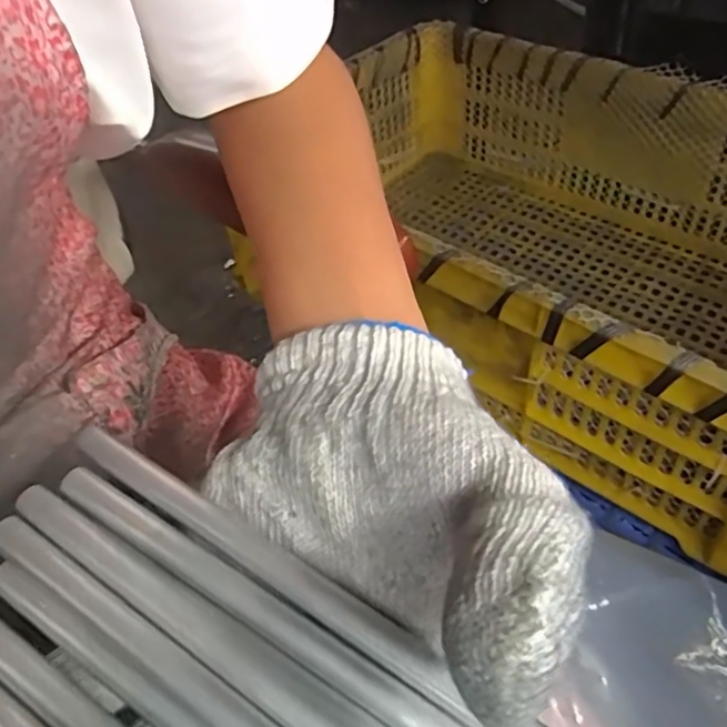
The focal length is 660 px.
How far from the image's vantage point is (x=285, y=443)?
0.179 m

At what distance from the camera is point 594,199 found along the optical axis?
836mm

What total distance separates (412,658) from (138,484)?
86 mm

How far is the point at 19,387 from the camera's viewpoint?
23.5cm

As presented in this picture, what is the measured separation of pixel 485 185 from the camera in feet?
2.939

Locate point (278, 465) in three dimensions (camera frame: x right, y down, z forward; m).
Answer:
(-0.023, 0.027, 0.178)

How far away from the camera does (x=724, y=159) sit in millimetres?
705

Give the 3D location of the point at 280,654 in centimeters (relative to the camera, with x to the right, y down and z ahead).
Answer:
(-1.9, 6.7, 15.5)

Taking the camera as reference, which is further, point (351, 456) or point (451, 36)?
point (451, 36)

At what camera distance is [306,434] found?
177 mm

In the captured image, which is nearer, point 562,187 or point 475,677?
point 475,677

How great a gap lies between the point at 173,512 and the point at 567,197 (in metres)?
0.799

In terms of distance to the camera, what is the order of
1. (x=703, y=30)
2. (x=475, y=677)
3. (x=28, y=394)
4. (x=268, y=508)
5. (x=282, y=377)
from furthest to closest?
(x=703, y=30), (x=28, y=394), (x=282, y=377), (x=268, y=508), (x=475, y=677)

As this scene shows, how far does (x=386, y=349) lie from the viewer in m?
0.196

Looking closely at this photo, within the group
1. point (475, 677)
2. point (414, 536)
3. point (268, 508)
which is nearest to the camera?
point (475, 677)

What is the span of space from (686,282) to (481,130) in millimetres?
355

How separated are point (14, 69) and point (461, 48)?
31.15 inches

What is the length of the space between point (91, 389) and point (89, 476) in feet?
0.264

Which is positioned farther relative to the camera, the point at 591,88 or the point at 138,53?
the point at 591,88

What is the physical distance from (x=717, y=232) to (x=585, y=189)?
170 millimetres

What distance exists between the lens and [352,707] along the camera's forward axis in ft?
0.485

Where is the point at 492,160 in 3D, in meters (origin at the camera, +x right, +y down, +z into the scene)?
(0.185, -0.289, 0.916)

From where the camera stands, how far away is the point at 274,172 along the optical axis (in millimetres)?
257
